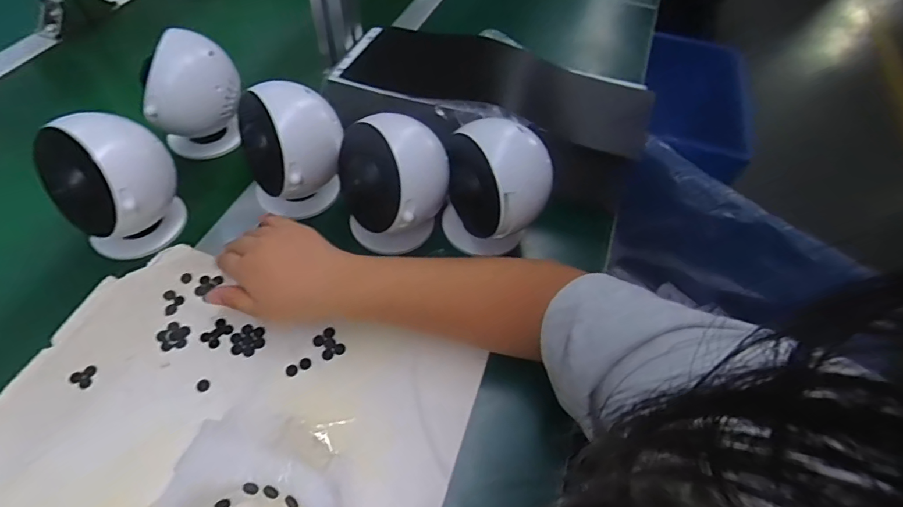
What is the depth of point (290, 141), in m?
0.408
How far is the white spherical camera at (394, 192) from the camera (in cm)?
42.9
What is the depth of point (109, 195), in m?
0.378
